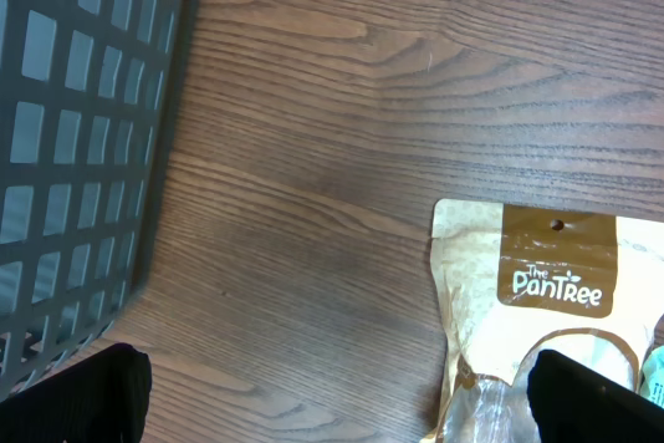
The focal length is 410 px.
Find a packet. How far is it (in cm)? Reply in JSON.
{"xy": [561, 280], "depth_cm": 24.6}
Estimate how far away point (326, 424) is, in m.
0.316
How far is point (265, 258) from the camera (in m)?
0.310
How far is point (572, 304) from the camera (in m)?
0.246
